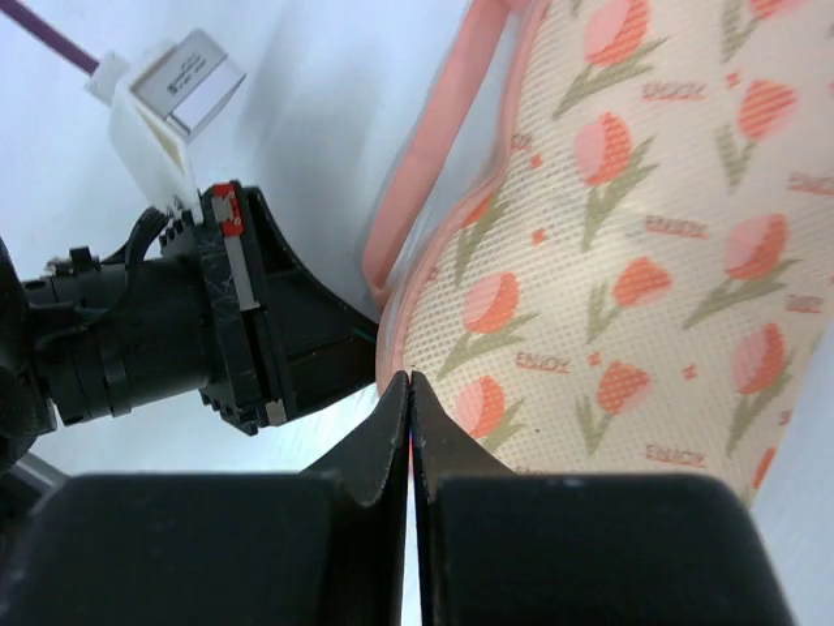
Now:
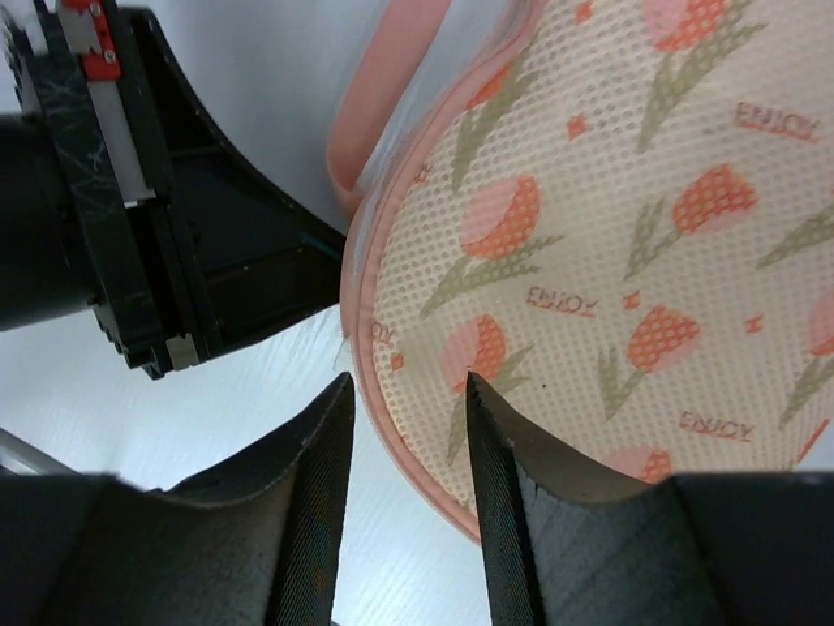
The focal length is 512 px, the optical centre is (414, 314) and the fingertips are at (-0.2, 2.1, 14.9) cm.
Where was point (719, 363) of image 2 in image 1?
[669, 404]
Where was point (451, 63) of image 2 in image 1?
[451, 195]
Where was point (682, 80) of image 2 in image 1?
[606, 202]
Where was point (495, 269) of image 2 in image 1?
[491, 340]
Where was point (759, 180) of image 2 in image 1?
[670, 266]
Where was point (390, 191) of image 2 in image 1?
[410, 288]
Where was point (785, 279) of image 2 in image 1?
[705, 336]
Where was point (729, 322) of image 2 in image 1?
[670, 371]
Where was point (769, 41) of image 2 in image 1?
[662, 175]
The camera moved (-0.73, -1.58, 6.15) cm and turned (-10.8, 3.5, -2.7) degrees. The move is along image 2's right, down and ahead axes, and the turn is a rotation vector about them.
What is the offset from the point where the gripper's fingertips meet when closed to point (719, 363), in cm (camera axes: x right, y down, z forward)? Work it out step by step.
Same point in image 1: (669, 404)
Lens distortion: small
With the camera's turn undone = (669, 404) rotated by (10.8, -3.5, 2.7) degrees = (625, 316)
Shift in x = 625 − 719 = -94 px
Pixels from centre = 625 − 414 = 211 px
Depth = (focal length × move right − pixels from centre × move ahead) / shift = (512 × (-0.73) − 211 × 6.15) / (-94) = (-373.76 − 1297.65) / (-94) = -1671.41 / (-94) = 17.8 cm
Right of the camera ≈ 10.8 cm
Down from the camera ≈ 1.7 cm
Offset = (right, down, depth) − fingertips = (10.8, 1.7, 17.8) − (-0.2, 2.1, 14.9) = (11.0, -0.4, 2.9) cm
Between the fingers? no
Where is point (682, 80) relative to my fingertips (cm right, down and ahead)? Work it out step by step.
Same point in image 1: (606, 202)
Lens distortion: small
With the camera's turn undone = (606, 202) rotated by (10.8, -3.5, 2.7) degrees = (589, 108)
Shift in x = 589 − 682 = -93 px
Pixels from centre = 589 − 414 = 175 px
Depth = (focal length × move right − pixels from centre × move ahead) / shift = (512 × (-0.73) − 175 × 6.15) / (-93) = (-373.76 − 1076.25) / (-93) = -1450.01 / (-93) = 15.6 cm
Right of the camera ≈ 8.3 cm
Down from the camera ≈ -7.2 cm
Offset = (right, down, depth) − fingertips = (8.3, -7.2, 15.6) − (-0.2, 2.1, 14.9) = (8.5, -9.3, 0.7) cm
Between the fingers? no
